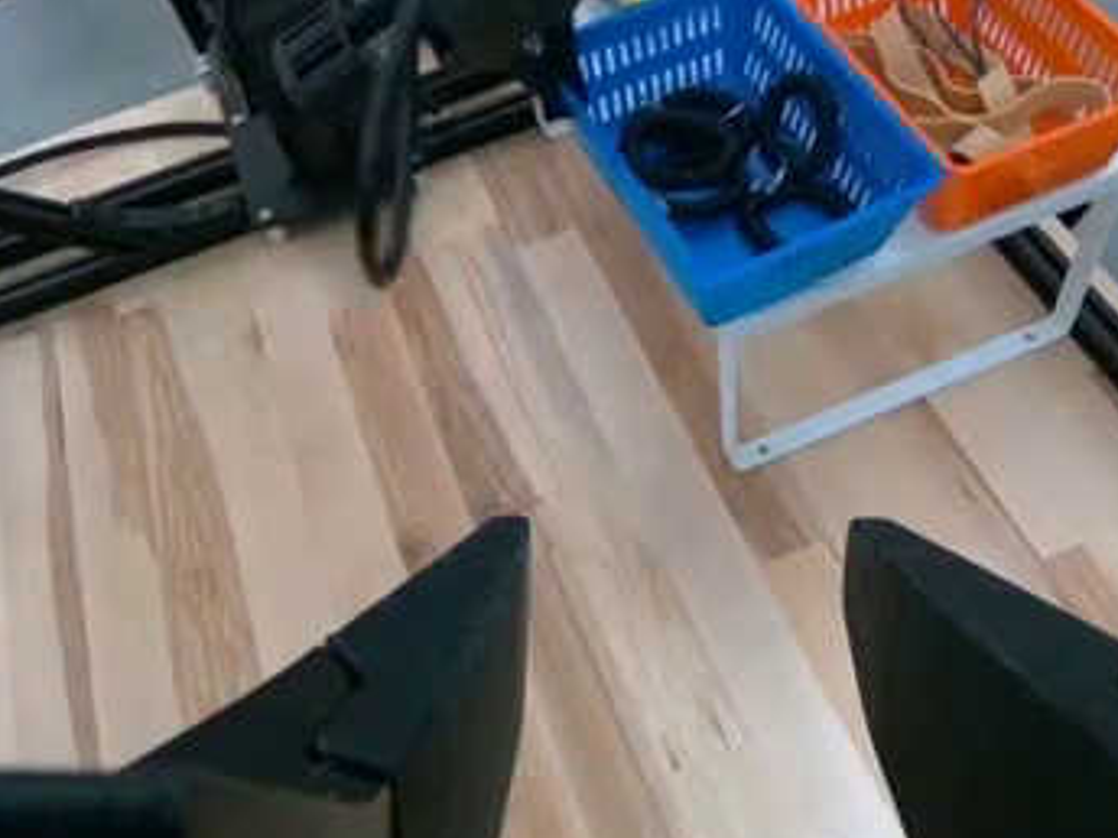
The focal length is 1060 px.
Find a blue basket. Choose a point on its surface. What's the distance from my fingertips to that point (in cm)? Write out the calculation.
Where the fingertips would meet: pixel (695, 562), depth ≈ 10.9 cm
Blue basket: pixel (723, 34), depth ≈ 52.4 cm
Forward = object depth − fingertip depth = 52.4 − 10.9 = 41.5 cm
Right of the fingertips ≈ 5.4 cm
Down from the fingertips ≈ -19.1 cm
Straight-line distance = √(forward² + right² + down²) = √(41.5² + 5.4² + (-19.1)²) = 46.0 cm
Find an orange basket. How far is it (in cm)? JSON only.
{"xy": [1048, 27], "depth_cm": 50.9}
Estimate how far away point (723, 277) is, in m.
0.447
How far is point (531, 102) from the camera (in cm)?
76.6
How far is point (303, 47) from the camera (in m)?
0.419
